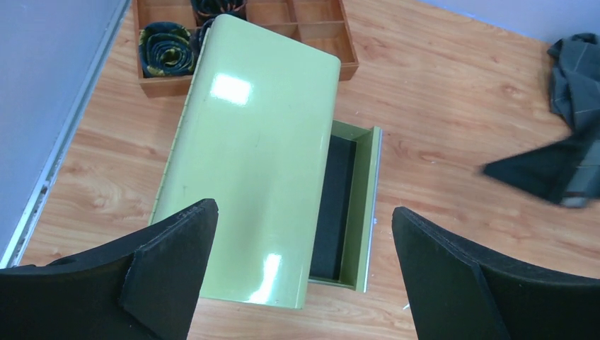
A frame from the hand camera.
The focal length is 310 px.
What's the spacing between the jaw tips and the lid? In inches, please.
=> 6.3 in
